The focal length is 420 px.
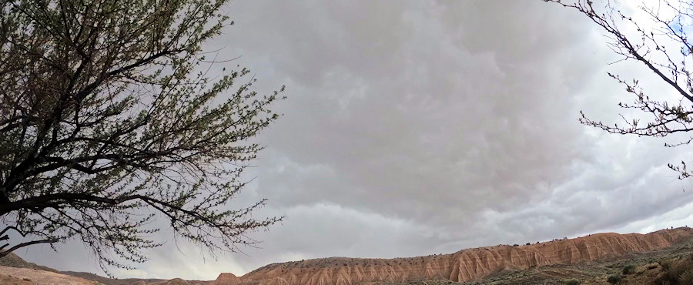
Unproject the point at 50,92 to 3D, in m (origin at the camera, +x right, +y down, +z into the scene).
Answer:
(-4.70, -0.79, 6.66)

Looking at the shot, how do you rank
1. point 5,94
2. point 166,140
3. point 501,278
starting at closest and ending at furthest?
point 5,94 < point 166,140 < point 501,278

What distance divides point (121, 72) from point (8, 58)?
5.48 feet

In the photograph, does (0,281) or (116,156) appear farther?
(0,281)

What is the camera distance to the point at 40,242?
24.5ft

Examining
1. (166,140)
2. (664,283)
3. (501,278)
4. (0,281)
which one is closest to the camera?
(166,140)

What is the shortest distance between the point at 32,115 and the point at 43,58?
0.97m

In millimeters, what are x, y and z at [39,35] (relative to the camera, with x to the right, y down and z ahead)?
(-5280, -1848, 7223)

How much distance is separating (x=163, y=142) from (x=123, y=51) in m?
1.77

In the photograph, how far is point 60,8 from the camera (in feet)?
23.1

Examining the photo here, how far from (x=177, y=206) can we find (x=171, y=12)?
3677mm

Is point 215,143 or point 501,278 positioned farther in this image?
point 501,278

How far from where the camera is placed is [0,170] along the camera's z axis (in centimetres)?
684

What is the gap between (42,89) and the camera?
6598 mm

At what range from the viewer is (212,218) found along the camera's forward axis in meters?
8.38

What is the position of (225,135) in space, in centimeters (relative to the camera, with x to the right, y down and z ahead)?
(-236, -14, 823)

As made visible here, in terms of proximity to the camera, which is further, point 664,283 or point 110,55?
point 664,283

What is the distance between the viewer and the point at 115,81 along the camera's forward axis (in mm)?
8148

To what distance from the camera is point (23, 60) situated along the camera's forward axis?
276 inches

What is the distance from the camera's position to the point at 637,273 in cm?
2361

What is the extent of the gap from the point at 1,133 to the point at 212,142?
10.8 ft

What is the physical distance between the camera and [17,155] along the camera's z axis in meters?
6.87

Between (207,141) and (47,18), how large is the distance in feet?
10.5
